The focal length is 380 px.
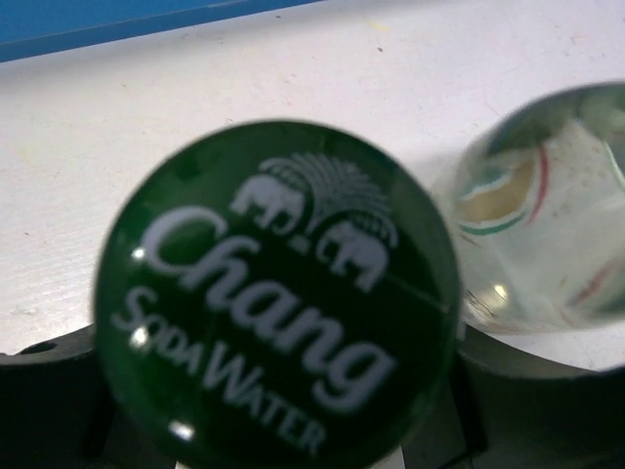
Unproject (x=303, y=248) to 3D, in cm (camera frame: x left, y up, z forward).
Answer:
(0.2, -0.2, 7.7)

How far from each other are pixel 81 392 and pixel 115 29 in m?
0.231

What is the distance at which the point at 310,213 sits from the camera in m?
0.080

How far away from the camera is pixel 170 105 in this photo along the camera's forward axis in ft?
0.715

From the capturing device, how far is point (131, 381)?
7.0 cm

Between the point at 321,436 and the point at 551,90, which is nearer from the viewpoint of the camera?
the point at 321,436

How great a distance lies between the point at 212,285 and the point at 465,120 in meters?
0.215

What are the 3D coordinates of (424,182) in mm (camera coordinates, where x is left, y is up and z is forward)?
(-65, 31, 219)

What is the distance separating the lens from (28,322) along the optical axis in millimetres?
176

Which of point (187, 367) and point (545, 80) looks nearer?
point (187, 367)

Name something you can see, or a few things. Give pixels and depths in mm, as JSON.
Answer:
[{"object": "green Chang cap", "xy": [278, 294], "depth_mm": 74}]

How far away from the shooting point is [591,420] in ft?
0.130

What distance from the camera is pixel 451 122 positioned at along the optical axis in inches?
9.22

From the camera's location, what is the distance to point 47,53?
219 millimetres

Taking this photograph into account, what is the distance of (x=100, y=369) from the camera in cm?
7.0

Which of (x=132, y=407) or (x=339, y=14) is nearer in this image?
(x=132, y=407)

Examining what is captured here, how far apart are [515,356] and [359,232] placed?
0.039 meters
